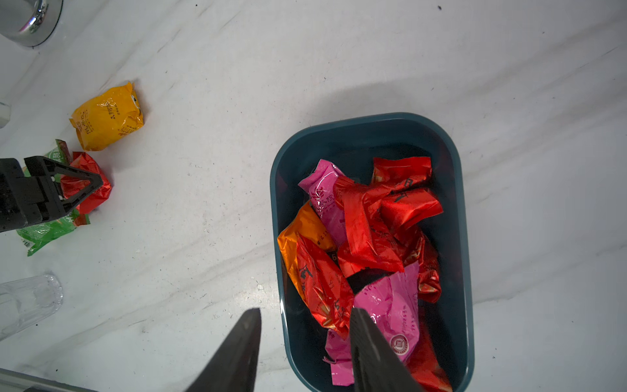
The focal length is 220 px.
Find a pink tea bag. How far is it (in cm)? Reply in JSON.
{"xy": [318, 183], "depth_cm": 22.8}
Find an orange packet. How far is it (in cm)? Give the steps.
Pixel: (109, 116)
Opposite edges: (77, 135), (137, 102)
Span in pixels = sqrt((137 - 77)**2 + (135 - 102)**2) = 68 px
Actual span ~ 9.8 cm
Distance from the camera = focal length * actual span / span in pixels = 220 * 9.8 / 68 = 31.7 cm
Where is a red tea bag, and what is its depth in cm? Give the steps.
Pixel: (329, 297)
Opposite edges: (304, 297), (342, 274)
Span in pixels = sqrt((342 - 304)**2 + (297 - 274)**2) = 44 px
Actual span ~ 3.9 cm
Distance from the camera = focal length * actual span / span in pixels = 220 * 3.9 / 44 = 19.5 cm
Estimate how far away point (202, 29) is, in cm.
29.4
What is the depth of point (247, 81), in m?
0.281
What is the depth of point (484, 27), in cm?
22.1
